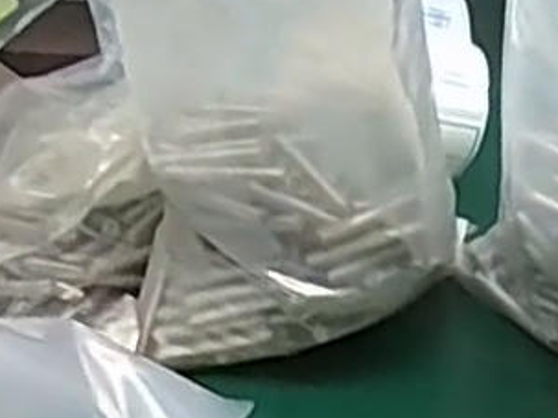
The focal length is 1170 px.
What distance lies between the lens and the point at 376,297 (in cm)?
46.4

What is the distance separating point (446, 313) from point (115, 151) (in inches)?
6.49

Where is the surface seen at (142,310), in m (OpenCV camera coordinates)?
(-0.057, 0.042, 0.497)

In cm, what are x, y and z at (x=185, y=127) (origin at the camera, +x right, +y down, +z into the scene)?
(-3.7, -3.2, 45.8)

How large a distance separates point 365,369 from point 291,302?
8.3 centimetres

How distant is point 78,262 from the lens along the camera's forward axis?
514mm

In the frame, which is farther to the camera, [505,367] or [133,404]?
[505,367]

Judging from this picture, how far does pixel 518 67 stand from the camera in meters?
0.428

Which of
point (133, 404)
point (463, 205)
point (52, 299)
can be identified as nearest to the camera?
point (133, 404)

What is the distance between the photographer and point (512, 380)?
0.528 meters

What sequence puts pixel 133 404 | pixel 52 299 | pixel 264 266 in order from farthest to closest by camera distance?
pixel 52 299
pixel 264 266
pixel 133 404

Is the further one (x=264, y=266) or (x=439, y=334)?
(x=439, y=334)

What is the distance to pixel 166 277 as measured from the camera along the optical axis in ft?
1.620

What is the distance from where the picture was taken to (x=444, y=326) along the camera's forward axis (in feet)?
1.741

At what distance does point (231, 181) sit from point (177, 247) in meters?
0.060

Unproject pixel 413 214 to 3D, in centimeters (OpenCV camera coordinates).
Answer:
(5.2, 0.2, 45.0)

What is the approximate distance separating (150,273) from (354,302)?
94 mm

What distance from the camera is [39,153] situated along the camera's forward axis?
1.687ft

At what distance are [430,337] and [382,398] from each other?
0.113 ft

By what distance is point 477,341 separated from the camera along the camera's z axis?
0.530 meters

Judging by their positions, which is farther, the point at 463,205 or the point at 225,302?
the point at 463,205

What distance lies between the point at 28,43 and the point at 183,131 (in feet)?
0.806

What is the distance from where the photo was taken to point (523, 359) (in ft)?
1.731
